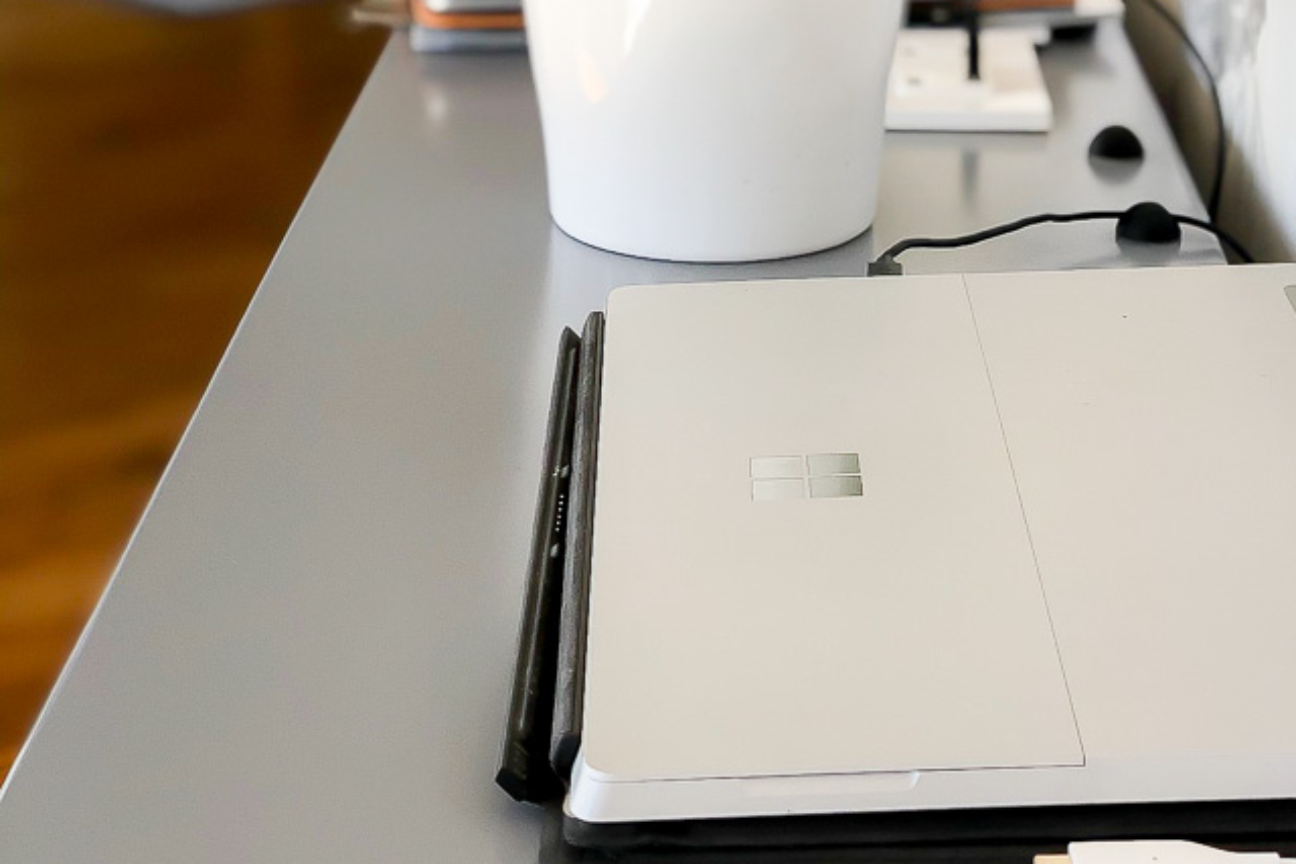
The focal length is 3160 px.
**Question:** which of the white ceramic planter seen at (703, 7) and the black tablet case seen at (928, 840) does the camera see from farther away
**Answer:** white ceramic planter

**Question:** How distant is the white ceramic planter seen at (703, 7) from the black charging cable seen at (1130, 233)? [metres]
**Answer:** 0.125

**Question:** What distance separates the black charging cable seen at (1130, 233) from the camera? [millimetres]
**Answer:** 799

